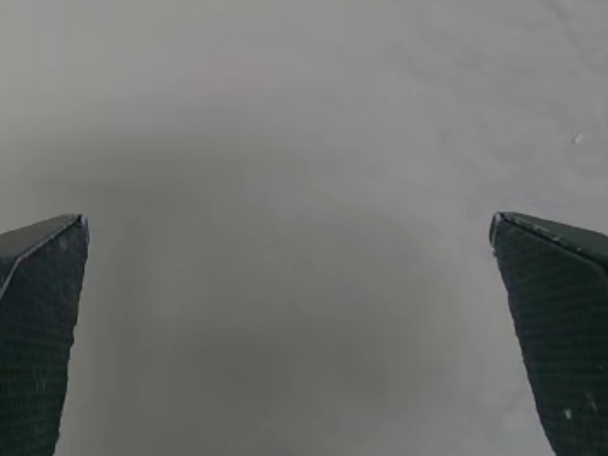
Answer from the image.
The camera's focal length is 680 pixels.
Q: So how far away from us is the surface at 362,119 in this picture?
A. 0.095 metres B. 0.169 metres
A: B
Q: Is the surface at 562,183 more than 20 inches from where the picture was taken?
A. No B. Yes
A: A
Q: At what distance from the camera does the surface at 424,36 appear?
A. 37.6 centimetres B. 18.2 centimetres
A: B
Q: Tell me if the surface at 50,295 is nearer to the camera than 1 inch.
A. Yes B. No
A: B
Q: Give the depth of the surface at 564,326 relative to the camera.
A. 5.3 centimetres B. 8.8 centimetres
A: B
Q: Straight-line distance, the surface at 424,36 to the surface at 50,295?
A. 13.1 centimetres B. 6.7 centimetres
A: A
